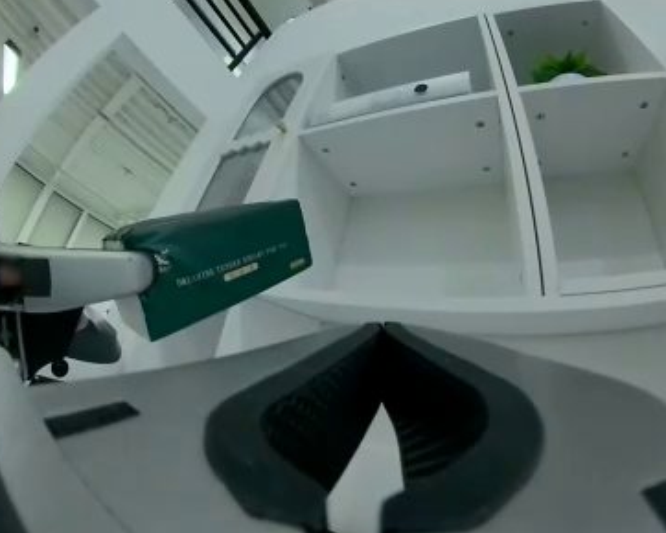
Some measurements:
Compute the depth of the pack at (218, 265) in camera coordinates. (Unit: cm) Around 20.0 cm
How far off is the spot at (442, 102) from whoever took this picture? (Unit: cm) Around 35.9 cm
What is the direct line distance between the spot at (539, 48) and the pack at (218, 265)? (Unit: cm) Around 75.0 cm
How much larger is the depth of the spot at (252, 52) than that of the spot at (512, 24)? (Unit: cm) Around 171.2 cm
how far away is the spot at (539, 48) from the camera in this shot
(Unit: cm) Around 38.8 cm
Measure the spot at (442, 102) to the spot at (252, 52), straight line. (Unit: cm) Around 258.7 cm
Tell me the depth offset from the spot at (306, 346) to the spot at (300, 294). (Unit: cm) Around 28.2 cm
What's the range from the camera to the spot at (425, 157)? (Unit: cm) Around 48.6 cm
